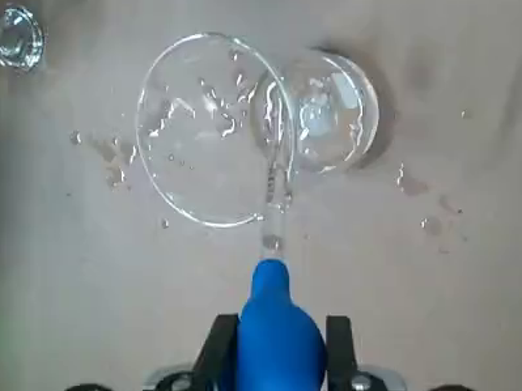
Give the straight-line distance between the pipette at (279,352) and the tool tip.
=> About 2.3 centimetres from the pipette at (279,352).
